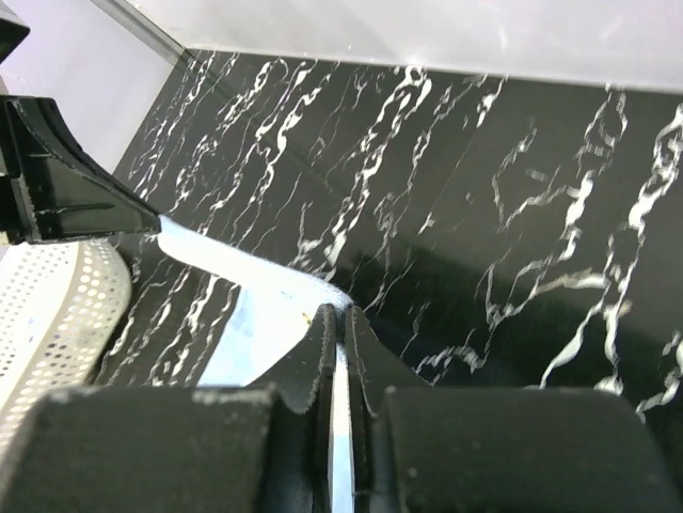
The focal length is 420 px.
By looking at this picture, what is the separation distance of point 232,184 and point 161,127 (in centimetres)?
25.6

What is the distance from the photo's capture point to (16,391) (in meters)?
0.45

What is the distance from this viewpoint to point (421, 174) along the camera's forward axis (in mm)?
338

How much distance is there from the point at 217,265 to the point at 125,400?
187 millimetres

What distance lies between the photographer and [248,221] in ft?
1.46

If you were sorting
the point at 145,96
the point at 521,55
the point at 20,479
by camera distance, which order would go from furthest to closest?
the point at 145,96, the point at 521,55, the point at 20,479

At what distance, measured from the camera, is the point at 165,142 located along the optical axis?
623 millimetres

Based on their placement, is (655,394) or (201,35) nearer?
(655,394)

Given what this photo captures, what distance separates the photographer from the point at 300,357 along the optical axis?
0.10 meters

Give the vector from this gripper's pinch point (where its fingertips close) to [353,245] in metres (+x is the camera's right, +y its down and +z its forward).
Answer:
(0.009, -0.033, 0.204)

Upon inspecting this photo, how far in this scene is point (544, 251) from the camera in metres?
0.26

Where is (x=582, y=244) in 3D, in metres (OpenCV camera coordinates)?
(0.144, -0.010, 0.253)

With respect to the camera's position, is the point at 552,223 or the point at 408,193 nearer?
the point at 552,223

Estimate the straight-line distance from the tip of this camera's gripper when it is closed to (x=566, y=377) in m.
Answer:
0.16

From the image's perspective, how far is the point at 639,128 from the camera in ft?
0.84

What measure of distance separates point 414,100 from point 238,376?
0.29 m

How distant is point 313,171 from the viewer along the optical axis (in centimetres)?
41.4

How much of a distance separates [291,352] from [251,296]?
1.021 feet

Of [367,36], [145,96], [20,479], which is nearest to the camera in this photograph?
[20,479]

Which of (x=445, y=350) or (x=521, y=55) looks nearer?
(x=445, y=350)

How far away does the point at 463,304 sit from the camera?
282 millimetres

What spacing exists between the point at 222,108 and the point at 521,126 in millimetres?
406

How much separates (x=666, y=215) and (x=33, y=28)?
31.34 inches

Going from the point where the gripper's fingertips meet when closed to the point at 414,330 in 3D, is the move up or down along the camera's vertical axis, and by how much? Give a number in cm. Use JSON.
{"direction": "down", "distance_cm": 3.0}

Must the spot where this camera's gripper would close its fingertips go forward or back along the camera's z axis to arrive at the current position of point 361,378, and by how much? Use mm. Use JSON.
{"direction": "back", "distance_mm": 66}

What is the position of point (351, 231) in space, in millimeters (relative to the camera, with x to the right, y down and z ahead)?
(5, -25, 360)

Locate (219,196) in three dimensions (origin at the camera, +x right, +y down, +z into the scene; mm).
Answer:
(-150, -77, 494)
